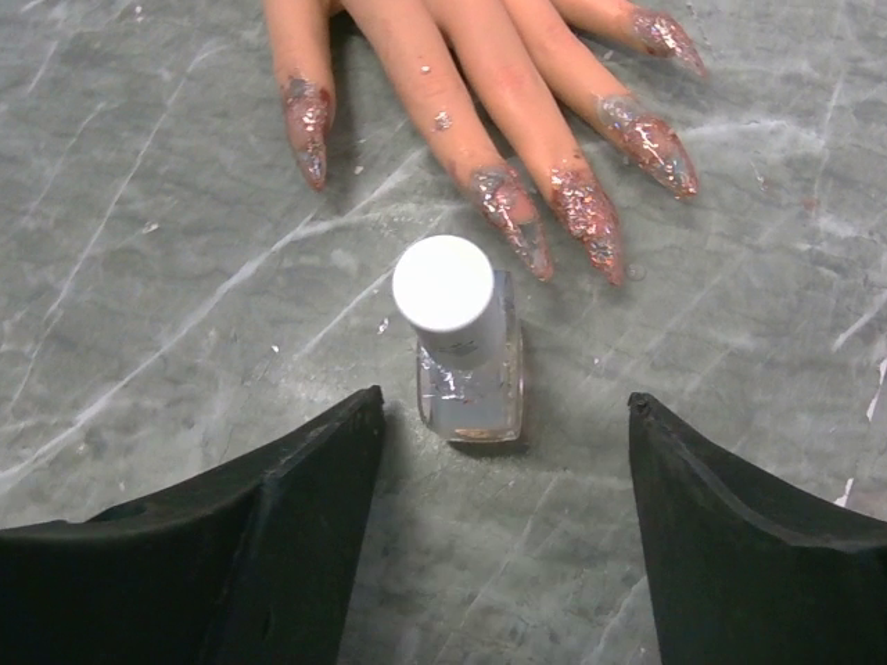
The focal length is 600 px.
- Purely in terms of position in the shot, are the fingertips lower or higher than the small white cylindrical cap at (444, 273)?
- lower
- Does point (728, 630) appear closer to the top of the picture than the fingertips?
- no
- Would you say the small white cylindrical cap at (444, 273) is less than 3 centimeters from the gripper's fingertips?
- no
